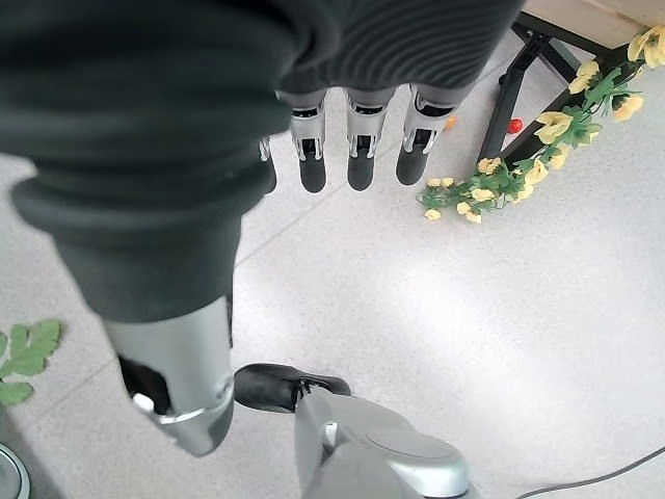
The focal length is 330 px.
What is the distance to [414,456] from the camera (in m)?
0.25

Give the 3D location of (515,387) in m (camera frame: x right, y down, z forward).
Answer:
(0.343, 0.211, 0.568)

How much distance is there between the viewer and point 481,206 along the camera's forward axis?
60.3 cm

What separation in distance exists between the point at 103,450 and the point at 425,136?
0.61m

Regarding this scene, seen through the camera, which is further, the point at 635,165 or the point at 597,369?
the point at 635,165

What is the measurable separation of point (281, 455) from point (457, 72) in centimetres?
55.4

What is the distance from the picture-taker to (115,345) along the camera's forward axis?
0.07 metres

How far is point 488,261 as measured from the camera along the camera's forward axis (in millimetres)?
636

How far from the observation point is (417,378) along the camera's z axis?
0.56 m

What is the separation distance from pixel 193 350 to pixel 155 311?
0.045ft

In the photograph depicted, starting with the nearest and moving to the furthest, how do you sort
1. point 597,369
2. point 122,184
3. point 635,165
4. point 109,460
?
point 122,184
point 109,460
point 597,369
point 635,165

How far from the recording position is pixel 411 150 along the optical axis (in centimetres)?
16.1

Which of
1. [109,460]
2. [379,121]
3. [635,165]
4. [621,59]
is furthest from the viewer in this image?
[635,165]

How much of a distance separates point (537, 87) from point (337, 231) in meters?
0.64

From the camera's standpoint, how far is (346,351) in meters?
0.57

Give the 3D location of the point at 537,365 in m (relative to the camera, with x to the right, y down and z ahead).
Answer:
(0.391, 0.178, 0.582)

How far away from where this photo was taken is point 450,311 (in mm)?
601

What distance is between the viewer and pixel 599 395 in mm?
572

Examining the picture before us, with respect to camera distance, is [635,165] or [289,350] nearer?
[289,350]

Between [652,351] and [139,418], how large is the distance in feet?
2.97

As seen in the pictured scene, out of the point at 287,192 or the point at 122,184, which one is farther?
the point at 287,192

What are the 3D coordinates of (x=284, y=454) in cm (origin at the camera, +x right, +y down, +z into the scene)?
(-5.1, 29.4, 50.9)

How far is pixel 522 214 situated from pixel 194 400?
2.488 ft
